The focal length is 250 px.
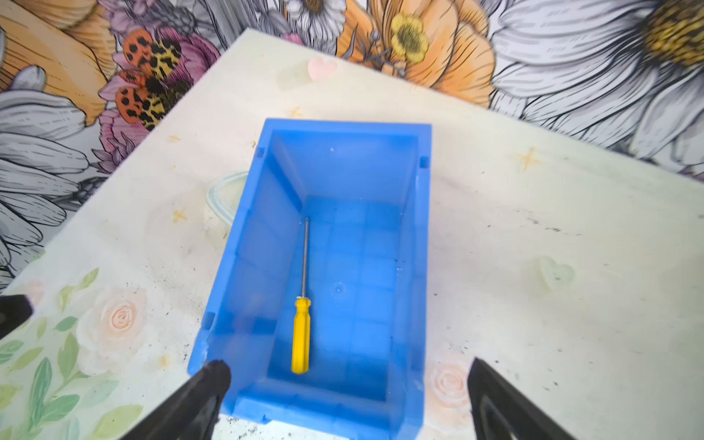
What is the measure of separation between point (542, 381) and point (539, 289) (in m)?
0.082

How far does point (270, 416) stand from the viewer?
199mm

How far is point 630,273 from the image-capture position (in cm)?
25.3

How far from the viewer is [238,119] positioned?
389mm

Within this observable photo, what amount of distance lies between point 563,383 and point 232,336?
301 mm

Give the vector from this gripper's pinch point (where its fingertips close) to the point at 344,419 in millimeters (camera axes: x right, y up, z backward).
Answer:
(0, -89, -100)

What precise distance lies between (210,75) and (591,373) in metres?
0.636

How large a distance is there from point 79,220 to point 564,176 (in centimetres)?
65.7

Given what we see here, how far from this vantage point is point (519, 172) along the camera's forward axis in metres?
0.304

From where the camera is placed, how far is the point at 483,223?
0.944 ft

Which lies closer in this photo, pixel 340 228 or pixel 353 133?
pixel 353 133

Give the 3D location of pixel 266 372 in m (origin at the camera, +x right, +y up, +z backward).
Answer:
(-0.083, -0.140, -0.259)

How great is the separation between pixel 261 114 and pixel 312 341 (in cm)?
32.2

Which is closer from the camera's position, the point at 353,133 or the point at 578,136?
the point at 353,133

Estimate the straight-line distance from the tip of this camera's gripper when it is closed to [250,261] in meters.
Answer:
0.146

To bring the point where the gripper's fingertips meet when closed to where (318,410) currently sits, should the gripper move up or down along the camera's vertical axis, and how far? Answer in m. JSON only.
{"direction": "down", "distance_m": 0.087}

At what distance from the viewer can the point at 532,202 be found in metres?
0.289

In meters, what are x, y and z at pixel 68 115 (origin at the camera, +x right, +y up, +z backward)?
(-0.405, 0.159, -0.360)

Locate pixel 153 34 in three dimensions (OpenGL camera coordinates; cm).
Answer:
(-31.5, 30.2, -40.4)

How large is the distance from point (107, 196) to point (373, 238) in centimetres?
40.1

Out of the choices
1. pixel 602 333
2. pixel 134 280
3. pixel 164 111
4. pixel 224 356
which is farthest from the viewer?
pixel 164 111

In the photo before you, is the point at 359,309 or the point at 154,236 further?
the point at 154,236

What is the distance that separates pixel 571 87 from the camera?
0.288 m

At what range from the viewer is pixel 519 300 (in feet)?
0.841

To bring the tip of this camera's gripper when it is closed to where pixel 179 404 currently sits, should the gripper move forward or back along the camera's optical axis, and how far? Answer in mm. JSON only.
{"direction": "back", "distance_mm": 24}

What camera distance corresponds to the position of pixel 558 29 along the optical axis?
10.06 inches

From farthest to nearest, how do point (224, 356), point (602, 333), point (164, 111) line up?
point (164, 111) → point (602, 333) → point (224, 356)
